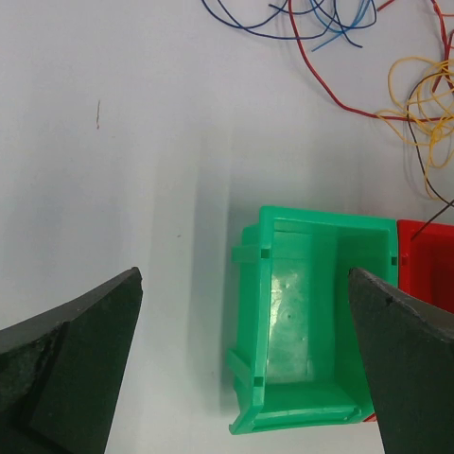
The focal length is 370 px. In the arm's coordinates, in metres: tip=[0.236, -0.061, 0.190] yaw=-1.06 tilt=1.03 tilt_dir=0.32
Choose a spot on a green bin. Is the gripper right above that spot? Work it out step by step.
Green bin: pixel (295, 359)
Going straight down, the gripper lands at: (183, 273)
Error right in the picture ≈ 0.105 m
Error up in the picture ≈ -0.082 m
Picture right, in the arm's axes = (cos(yaw), sin(yaw)) = (cos(-1.06), sin(-1.06)) = (0.489, -0.872)
Picture up, in the arm's axes = (-sin(yaw), cos(yaw)) = (0.872, 0.489)
Move = error right · picture right + error up · picture up = 0.105 · (0.489, -0.872) + (-0.082) · (0.872, 0.489) = (-0.020, -0.132) m
Goal = tip + move = (0.236, -0.061) + (-0.020, -0.132) = (0.216, -0.193) m
Distance to move = √((-0.020)² + (-0.132)²) = 0.134 m
Lined up (within 0.02 m)? 0.134 ≥ 0.02, so no
